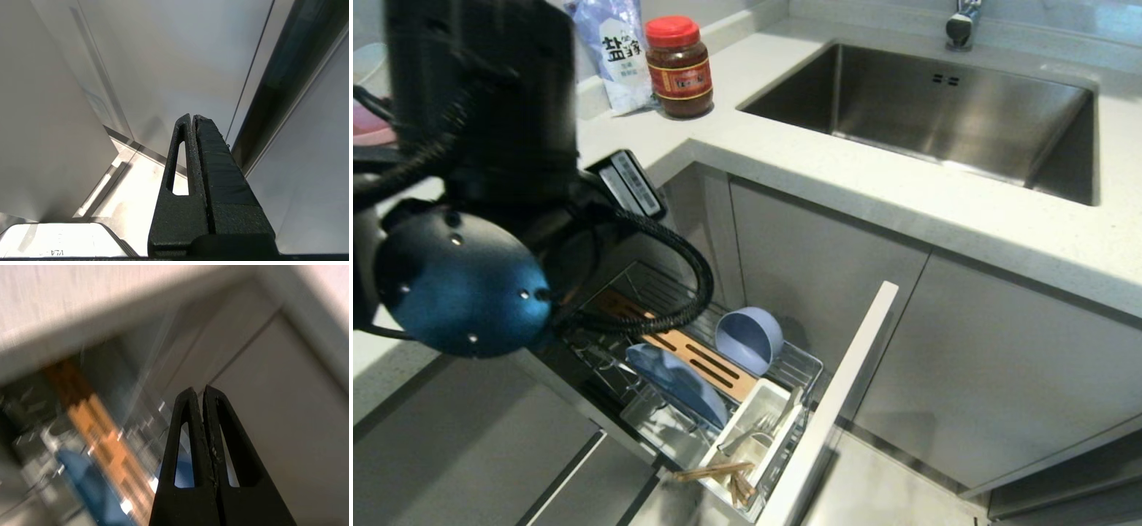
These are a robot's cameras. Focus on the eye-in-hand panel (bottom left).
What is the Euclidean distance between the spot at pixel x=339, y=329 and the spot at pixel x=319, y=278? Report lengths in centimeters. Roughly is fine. 5 centimeters.
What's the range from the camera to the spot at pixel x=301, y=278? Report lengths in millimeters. 282 millimeters.
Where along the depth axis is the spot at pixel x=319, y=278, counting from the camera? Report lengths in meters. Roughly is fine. 0.28 meters.
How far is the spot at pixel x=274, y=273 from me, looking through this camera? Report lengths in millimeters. 306 millimeters.
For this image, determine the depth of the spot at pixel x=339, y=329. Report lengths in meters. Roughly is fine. 0.28 meters.
